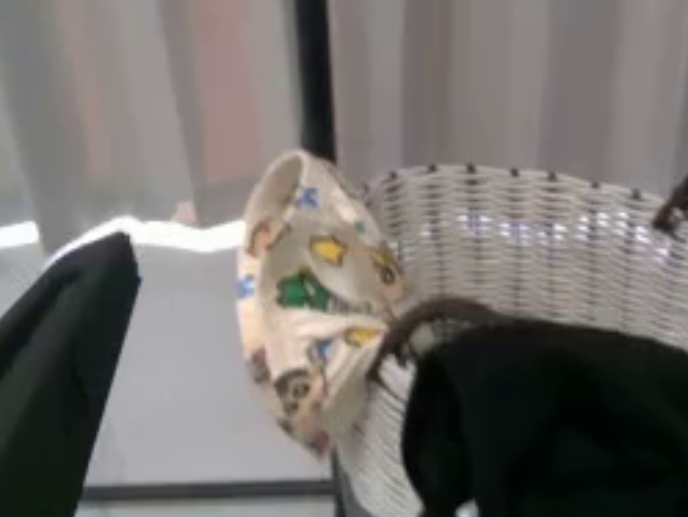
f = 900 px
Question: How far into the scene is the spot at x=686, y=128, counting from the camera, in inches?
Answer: approximately 52.4 inches

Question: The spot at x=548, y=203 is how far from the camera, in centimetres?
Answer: approximately 75.0 centimetres

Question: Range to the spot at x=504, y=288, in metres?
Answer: approximately 0.809 metres

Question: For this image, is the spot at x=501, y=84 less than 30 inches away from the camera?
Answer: no

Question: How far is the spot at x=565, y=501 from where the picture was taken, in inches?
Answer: approximately 15.3 inches

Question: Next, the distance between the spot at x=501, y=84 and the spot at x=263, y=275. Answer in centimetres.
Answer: approximately 90.0 centimetres

